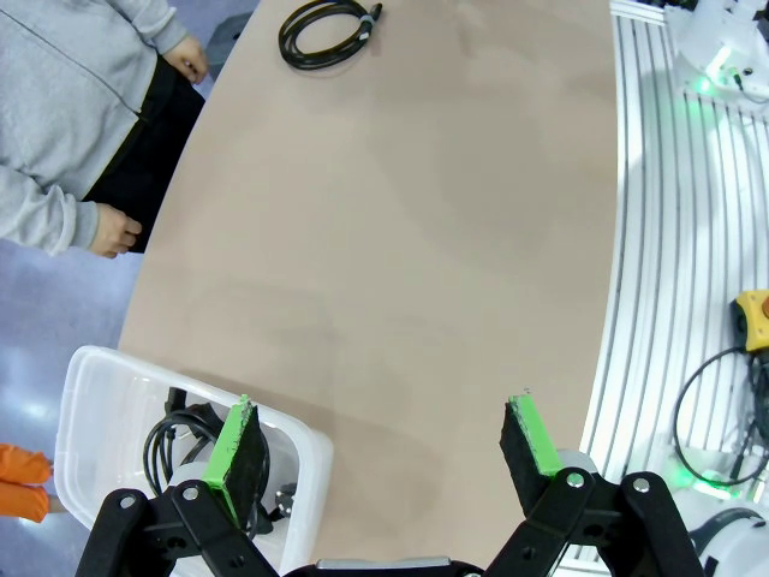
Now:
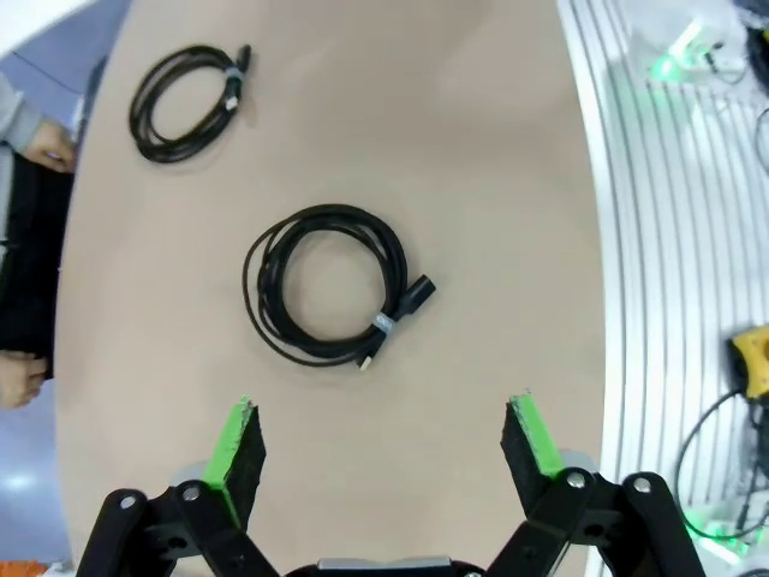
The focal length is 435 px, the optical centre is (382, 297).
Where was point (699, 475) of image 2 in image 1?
[698, 424]
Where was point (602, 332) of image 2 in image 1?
[613, 225]
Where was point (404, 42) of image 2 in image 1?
[494, 20]
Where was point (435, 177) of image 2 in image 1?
[503, 104]
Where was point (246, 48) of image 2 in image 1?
[379, 6]
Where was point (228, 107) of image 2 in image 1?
[361, 38]
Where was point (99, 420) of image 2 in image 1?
[192, 244]
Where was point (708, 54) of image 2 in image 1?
[737, 76]
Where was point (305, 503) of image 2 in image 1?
[356, 318]
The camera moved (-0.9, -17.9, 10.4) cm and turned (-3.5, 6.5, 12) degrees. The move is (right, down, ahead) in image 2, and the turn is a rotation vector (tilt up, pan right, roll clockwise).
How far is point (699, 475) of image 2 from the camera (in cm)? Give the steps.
In image 1: (698, 424)
Lens distortion: too large to triangulate
Estimated depth ≈ 42.6 cm
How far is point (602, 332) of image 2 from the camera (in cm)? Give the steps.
In image 1: (613, 225)
Lens distortion: too large to triangulate
Estimated depth ≈ 33.7 cm
